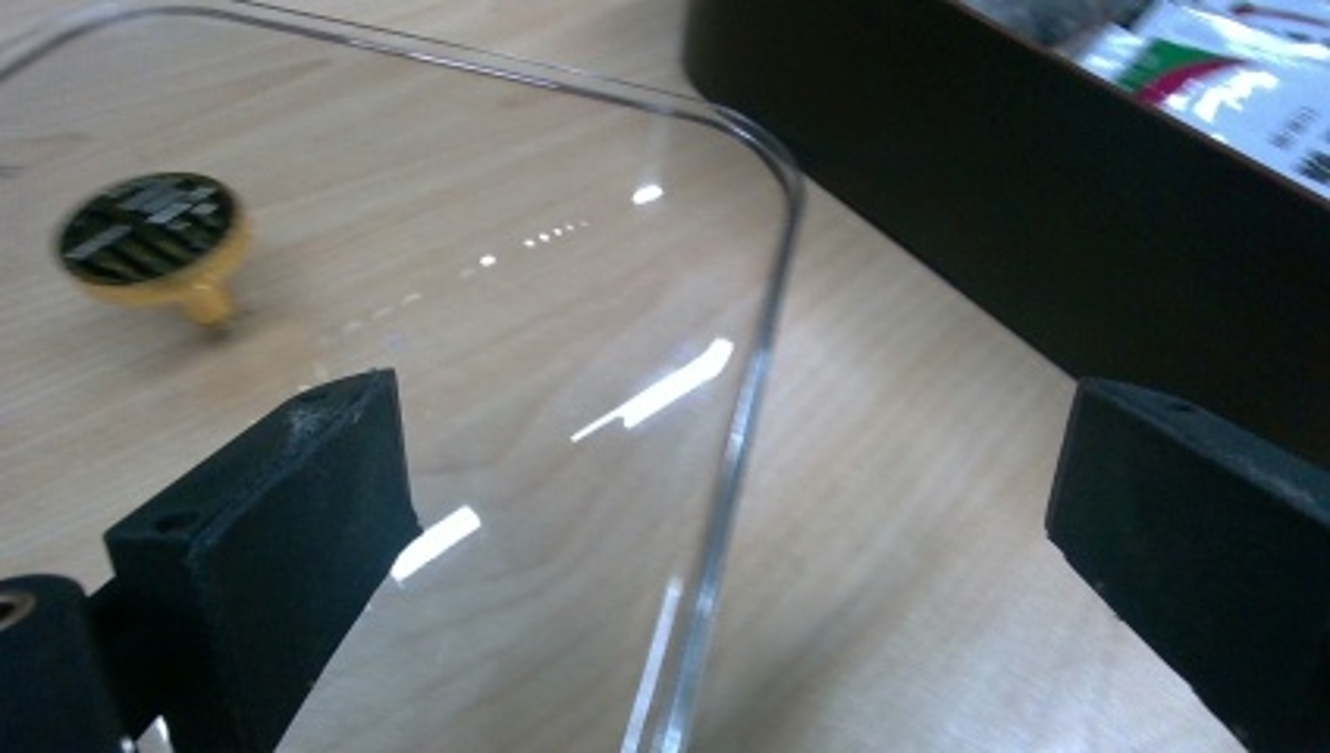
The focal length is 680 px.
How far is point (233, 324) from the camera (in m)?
0.16
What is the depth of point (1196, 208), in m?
0.13
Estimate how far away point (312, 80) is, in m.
0.22
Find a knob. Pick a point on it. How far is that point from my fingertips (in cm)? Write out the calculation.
Where the fingertips would meet: pixel (723, 422), depth ≈ 11.4 cm
Knob: pixel (152, 240), depth ≈ 13.2 cm
Forward = object depth - fingertip depth = 13.2 - 11.4 = 1.8 cm
Right of the fingertips ≈ -11.0 cm
Down from the fingertips ≈ -3.4 cm
Straight-line distance = √(forward² + right² + down²) = √(1.8² + (-11.0)² + (-3.4)²) = 11.7 cm
